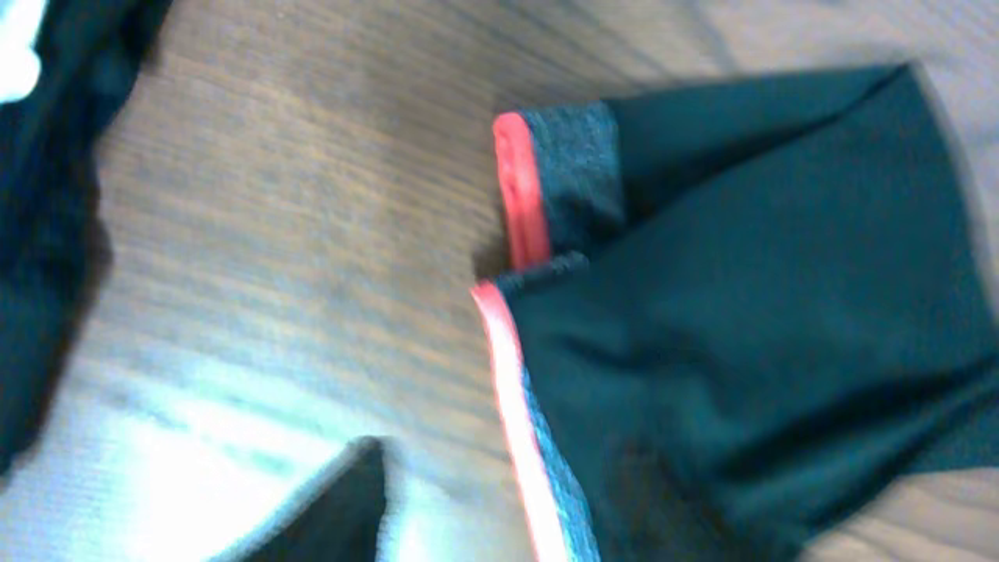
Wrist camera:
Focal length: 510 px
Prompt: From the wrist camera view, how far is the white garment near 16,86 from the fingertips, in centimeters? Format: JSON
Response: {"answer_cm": 15.3}

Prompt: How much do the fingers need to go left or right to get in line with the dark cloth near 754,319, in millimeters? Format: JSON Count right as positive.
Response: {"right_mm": 122}

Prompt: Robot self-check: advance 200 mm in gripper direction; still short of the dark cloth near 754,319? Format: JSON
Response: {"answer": false}

